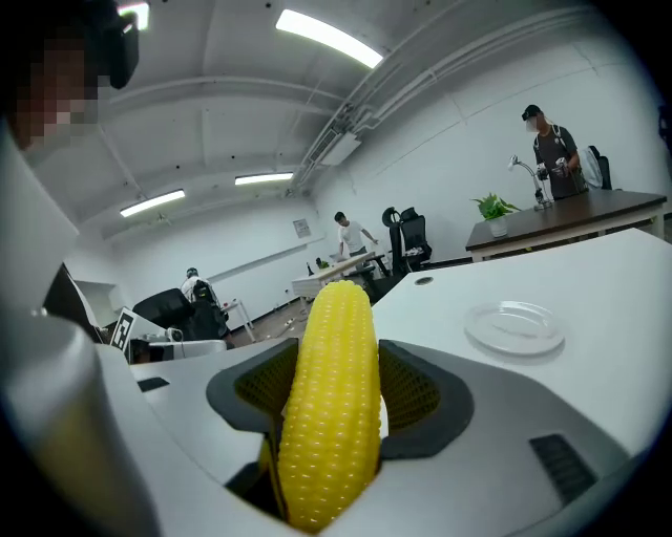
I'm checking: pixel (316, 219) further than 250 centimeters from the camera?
Yes.

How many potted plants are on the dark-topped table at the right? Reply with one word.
One

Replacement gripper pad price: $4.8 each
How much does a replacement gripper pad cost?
A replacement gripper pad costs $4.8.

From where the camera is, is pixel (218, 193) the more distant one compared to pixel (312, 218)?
No.

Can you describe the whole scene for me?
This is a wide fisheye view of a white-walled room with strip lights on the ceiling, several tables and dark office chairs. In front, a gripper holds a yellow corn cob above a white table with a white plate on it. A few people are working in the background, and a green potted plant sits on a dark-topped table to the right.

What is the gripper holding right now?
The gripper is holding a yellow corn cob.

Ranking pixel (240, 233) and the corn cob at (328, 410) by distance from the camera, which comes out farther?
Pixel (240, 233).

